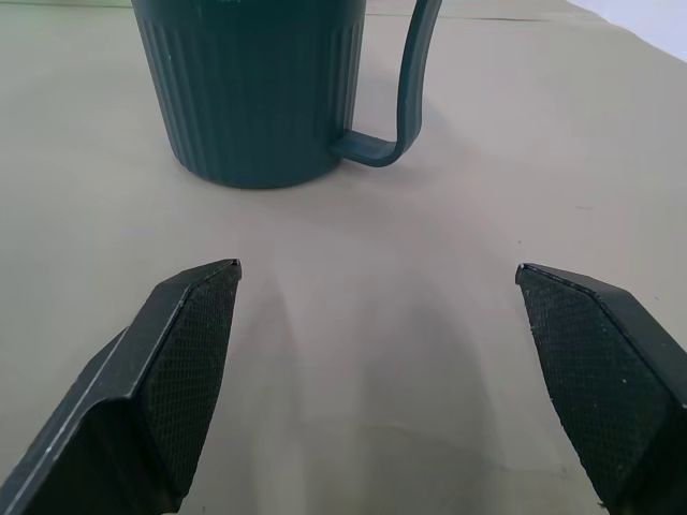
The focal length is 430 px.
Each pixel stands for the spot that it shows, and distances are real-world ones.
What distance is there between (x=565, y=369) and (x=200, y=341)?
0.068 meters

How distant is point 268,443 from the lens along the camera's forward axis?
0.098 metres

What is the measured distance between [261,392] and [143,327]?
0.048m

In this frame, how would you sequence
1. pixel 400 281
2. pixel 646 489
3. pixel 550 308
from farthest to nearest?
1. pixel 400 281
2. pixel 550 308
3. pixel 646 489

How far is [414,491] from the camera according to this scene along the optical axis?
93mm

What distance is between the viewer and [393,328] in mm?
120

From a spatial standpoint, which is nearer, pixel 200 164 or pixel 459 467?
pixel 459 467

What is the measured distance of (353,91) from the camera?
0.162 m

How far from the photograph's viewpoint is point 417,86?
145 millimetres

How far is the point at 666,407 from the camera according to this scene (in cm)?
5.7

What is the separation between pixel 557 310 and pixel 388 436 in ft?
0.159

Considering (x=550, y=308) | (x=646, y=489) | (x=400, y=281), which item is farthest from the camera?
(x=400, y=281)

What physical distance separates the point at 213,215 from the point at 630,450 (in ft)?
0.455

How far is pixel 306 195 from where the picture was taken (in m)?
0.168

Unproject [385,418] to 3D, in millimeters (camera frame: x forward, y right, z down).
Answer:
(103, 12, 40)

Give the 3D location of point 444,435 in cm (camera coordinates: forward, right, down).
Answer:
(10.1, 2.6, 4.3)

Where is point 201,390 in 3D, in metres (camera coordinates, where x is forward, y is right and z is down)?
(0.074, -0.024, 0.023)

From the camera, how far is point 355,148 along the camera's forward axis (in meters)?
0.159

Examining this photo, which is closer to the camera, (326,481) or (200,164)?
(326,481)

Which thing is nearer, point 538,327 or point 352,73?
point 538,327

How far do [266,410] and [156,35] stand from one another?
11.7cm

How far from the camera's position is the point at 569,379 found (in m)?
0.078

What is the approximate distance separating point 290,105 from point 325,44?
22 mm
